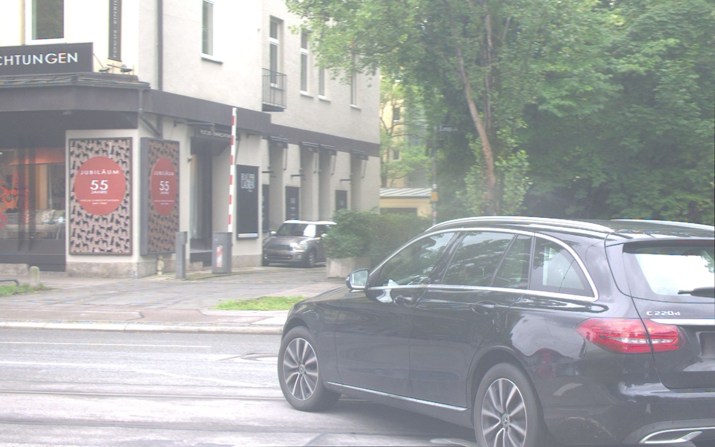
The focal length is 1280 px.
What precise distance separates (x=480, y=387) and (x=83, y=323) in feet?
42.4

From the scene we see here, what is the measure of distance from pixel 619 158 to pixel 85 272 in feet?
42.8

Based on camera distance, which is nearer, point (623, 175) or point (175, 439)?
point (175, 439)

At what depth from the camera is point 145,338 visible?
17318 mm

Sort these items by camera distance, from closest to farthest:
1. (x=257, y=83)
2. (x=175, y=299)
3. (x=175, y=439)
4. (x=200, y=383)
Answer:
(x=175, y=439)
(x=200, y=383)
(x=175, y=299)
(x=257, y=83)

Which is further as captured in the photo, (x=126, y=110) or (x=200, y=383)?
(x=126, y=110)

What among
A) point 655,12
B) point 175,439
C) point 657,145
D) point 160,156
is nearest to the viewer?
point 175,439

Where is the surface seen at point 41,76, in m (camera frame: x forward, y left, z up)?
(31.07, 7.64, 3.46)

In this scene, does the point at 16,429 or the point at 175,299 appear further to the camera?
the point at 175,299

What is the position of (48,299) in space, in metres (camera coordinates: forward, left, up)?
(23.74, 5.69, -1.49)

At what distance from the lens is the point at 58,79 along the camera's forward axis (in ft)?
98.4

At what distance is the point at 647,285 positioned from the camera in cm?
660

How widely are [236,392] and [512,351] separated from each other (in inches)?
175

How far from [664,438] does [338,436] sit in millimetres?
3160

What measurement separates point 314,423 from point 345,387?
350 mm

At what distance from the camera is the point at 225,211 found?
3537cm

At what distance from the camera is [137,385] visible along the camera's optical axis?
11.5 metres

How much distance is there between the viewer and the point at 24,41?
31378 millimetres

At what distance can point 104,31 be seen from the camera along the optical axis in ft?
100

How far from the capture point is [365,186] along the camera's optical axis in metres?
49.3

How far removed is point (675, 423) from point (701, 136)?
20.2 metres

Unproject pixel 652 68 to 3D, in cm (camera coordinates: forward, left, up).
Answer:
(2506, -585, 293)

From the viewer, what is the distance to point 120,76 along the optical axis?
30.4m
